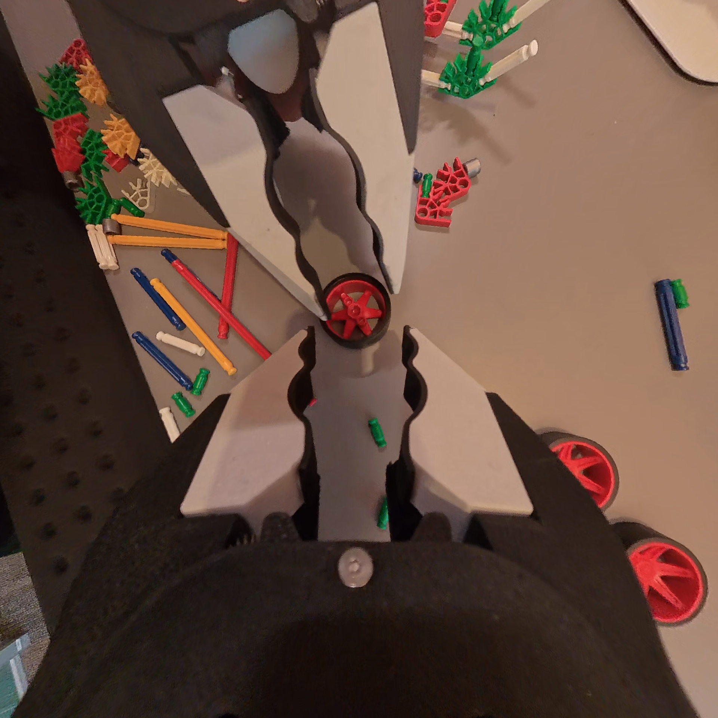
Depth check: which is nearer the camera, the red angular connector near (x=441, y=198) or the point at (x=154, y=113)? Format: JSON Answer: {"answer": "point at (x=154, y=113)"}
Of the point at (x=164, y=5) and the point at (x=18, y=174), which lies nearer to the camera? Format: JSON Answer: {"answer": "point at (x=164, y=5)"}
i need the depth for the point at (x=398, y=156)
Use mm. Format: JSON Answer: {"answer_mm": 114}
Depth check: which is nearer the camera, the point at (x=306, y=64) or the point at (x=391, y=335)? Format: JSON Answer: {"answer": "point at (x=306, y=64)"}
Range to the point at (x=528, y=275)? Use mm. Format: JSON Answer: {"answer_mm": 193}
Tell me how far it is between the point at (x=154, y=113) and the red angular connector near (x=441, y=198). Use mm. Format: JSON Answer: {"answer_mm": 162}
